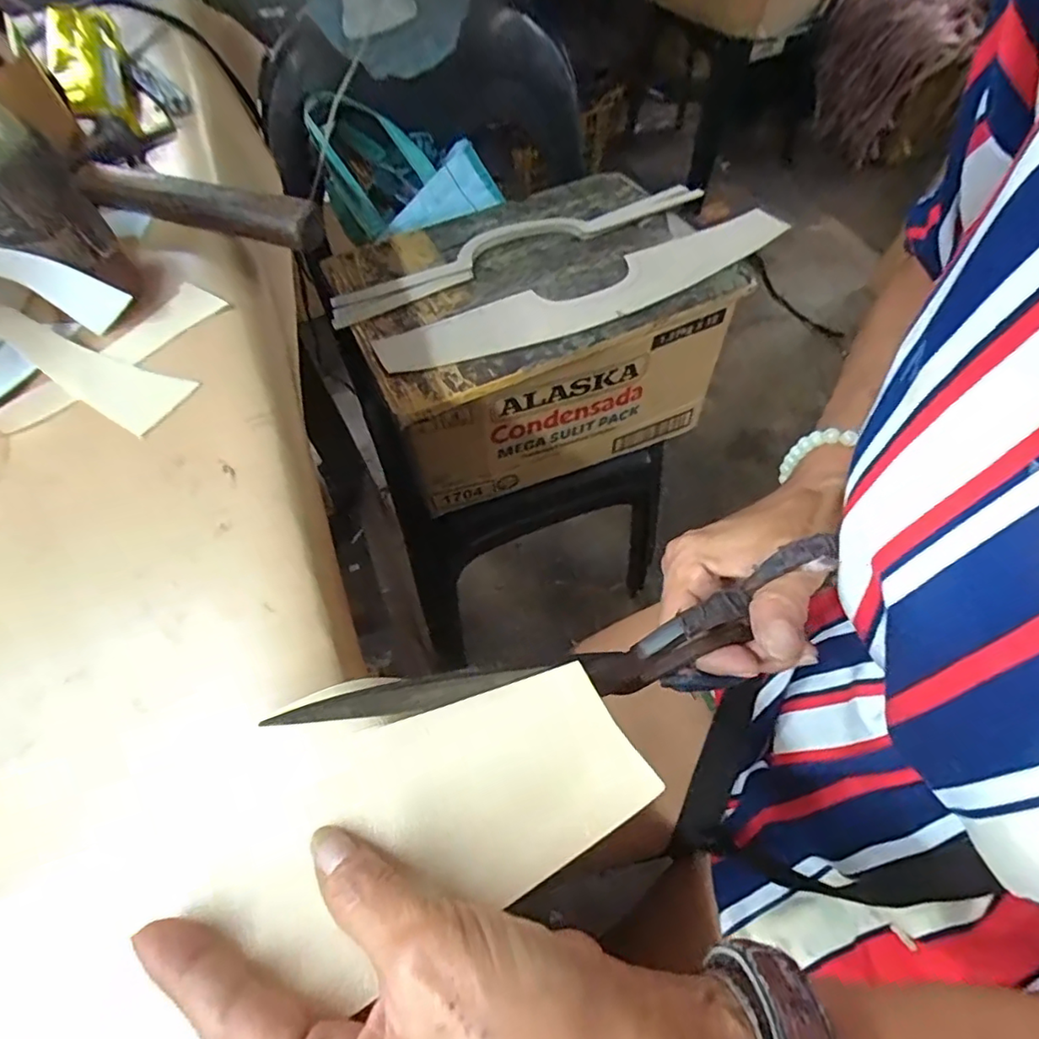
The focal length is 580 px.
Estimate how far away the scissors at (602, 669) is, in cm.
21.4
